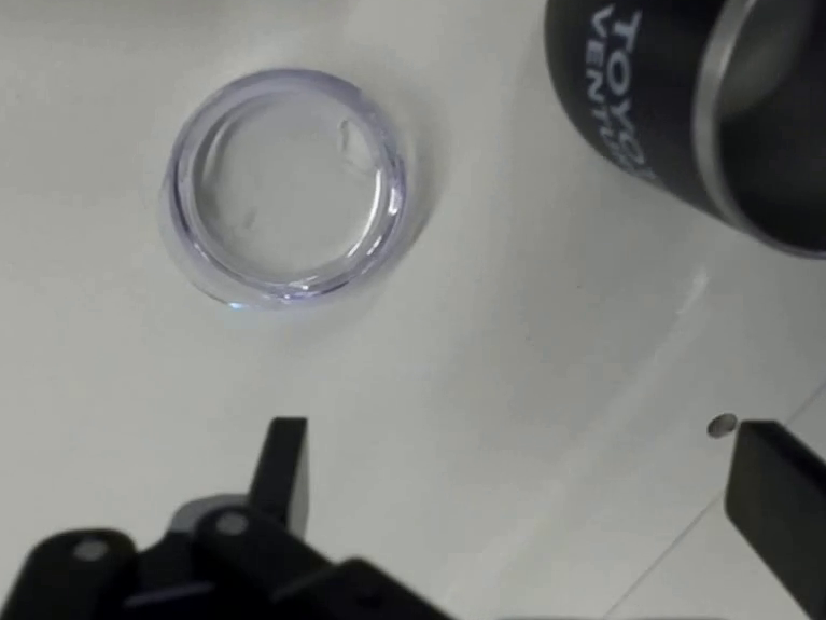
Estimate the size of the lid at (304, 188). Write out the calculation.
Real span ~ 8.0 cm
Edges: (163, 188), (406, 188)
Apparent span = 406 - 163 = 243 px
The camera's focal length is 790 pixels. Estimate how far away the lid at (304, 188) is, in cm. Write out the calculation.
Distance from the camera = focal length * real span / apparent span = 790 * 8.0 / 243 = 26.0 cm
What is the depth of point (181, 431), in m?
0.30
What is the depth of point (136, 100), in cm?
23.8
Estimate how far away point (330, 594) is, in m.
0.09
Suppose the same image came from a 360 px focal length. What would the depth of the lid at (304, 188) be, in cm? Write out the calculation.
Distance from the camera = focal length * real span / apparent span = 360 * 8.0 / 243 = 11.9 cm
